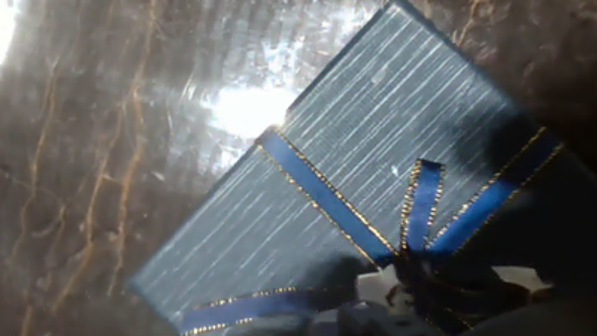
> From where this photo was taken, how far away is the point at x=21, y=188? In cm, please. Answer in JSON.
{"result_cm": 34.0}
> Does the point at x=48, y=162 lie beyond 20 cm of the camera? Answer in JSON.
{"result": true}
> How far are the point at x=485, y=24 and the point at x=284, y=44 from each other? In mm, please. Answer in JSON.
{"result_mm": 96}
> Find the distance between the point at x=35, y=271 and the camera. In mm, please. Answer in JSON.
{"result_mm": 343}
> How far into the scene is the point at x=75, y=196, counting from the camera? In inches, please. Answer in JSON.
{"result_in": 13.3}
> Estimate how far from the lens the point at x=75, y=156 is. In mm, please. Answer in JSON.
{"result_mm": 336}
